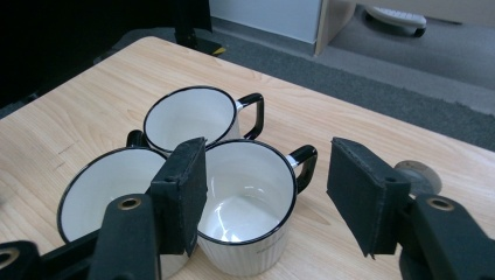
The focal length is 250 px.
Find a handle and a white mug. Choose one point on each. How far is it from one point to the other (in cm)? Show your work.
Handle: at (255, 97), depth ≈ 26.9 cm
White mug: at (195, 113), depth ≈ 27.6 cm
Offset across the image ≈ 6.6 cm
Depth offset = 27.6 − 26.9 = 0.7 cm
Straight-line distance = √(offset across the image² + depth offset²) = √(6.6² + 0.7²) = 6.6 cm
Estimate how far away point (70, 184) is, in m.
0.194
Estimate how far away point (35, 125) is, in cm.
38.1
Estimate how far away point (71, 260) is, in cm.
6.0
